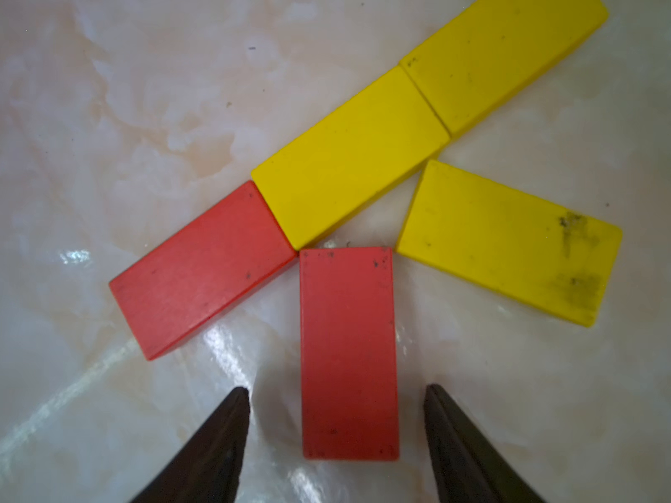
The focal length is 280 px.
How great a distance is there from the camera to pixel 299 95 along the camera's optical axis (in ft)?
0.366

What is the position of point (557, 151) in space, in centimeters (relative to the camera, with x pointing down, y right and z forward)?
(-3.5, 8.3, 10.7)

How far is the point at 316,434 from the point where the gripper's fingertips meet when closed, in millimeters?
12

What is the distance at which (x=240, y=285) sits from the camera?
0.306ft

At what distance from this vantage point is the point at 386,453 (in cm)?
8.5

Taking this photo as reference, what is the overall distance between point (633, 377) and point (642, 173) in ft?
0.224

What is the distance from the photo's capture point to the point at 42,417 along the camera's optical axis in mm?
111

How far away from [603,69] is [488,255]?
0.086 m

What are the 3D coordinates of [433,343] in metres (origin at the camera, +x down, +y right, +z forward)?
(0.032, 0.036, 0.105)

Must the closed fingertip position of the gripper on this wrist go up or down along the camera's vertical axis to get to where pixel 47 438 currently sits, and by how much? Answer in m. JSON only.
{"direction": "down", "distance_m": 0.020}

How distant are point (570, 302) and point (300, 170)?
0.093 metres

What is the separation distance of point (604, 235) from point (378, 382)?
8.3cm

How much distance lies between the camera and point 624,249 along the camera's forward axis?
104 millimetres

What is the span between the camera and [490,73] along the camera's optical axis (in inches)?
3.68

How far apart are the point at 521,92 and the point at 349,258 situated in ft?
0.299

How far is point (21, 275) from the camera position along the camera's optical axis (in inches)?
4.51

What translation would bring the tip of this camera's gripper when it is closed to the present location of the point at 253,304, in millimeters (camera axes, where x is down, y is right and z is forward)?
(-29, -31, 11)

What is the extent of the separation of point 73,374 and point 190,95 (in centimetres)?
11.5

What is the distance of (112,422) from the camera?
11.0 cm

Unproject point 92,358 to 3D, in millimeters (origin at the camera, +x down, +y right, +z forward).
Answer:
(40, -97, 112)

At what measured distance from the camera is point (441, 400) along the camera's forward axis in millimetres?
86

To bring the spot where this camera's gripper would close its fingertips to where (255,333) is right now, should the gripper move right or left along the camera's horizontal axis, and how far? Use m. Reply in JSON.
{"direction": "left", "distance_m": 0.030}
